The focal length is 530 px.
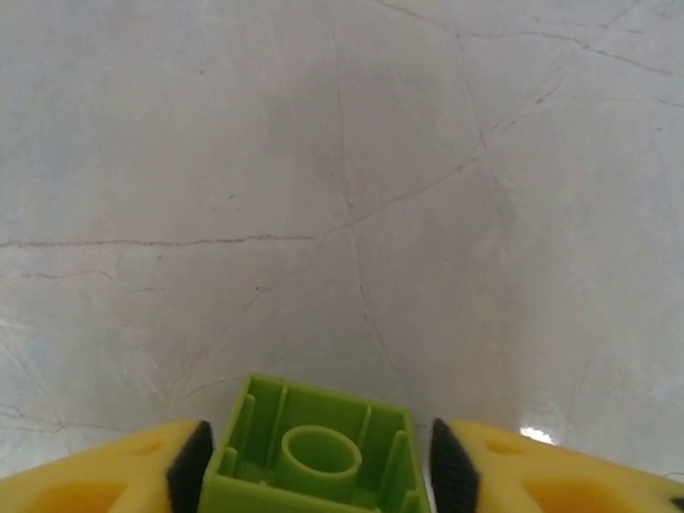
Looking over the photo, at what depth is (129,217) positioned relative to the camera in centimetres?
9.2

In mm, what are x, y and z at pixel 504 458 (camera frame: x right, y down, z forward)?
(22, 28, 75)

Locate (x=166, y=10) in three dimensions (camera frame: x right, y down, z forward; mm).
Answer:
(-29, -40, 84)

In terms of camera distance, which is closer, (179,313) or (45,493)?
(45,493)

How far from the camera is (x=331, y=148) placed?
0.294ft

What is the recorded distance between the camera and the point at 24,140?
0.089m

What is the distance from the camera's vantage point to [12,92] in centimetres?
8.7

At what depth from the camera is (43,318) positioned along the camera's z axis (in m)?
0.096

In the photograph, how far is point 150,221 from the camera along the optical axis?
92 millimetres

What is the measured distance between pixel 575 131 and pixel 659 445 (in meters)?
0.061

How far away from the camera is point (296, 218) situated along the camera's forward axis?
0.092m

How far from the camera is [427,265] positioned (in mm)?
94

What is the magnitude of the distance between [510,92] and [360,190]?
0.029m

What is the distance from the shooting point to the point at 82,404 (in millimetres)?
100

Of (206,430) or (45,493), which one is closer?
(45,493)

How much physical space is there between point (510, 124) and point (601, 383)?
0.050 m

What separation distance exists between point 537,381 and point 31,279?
9.5 centimetres

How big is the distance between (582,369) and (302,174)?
0.203 feet

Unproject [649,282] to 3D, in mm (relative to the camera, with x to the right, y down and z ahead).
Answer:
(54, 4, 95)

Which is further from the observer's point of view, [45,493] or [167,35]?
[167,35]

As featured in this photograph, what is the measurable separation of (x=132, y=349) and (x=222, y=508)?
40 mm
